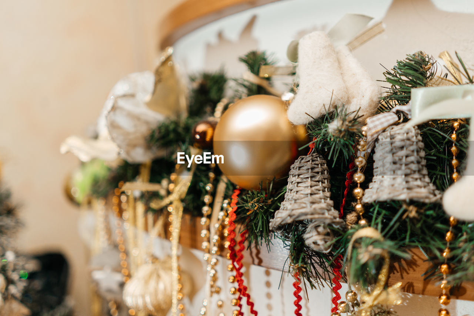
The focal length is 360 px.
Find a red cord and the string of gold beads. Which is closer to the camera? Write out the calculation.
Red cord: at (339, 256), depth ≈ 30.0 cm
String of gold beads: at (207, 234), depth ≈ 39.6 cm
Comparison: 30.0 < 39.6
Closer: red cord
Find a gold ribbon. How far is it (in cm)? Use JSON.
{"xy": [177, 229], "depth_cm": 42.6}
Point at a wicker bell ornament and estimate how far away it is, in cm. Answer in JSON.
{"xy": [309, 202], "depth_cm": 28.2}
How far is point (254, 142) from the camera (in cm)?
32.2
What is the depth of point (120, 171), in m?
0.530
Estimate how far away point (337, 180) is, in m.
0.332
